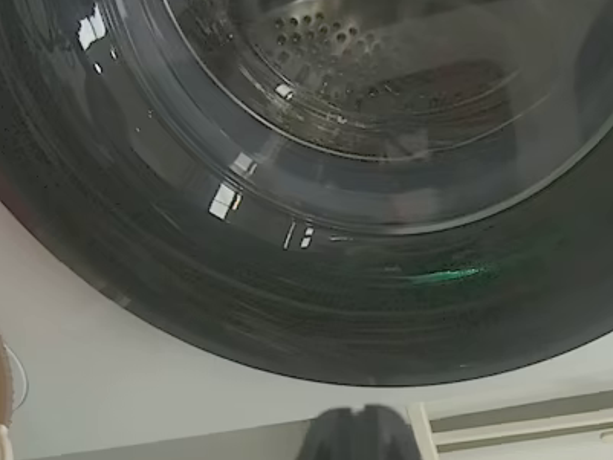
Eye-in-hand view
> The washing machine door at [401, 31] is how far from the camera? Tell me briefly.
Estimated at 46.1 centimetres.
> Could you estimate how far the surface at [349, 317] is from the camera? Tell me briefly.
Close to 46.8 centimetres.
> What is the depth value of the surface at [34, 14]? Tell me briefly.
Close to 42.1 centimetres.
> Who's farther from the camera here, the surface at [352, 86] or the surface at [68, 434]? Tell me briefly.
Farther: the surface at [68, 434]
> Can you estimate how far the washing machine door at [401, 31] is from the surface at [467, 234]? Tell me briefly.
About 12.6 centimetres, straight-line.
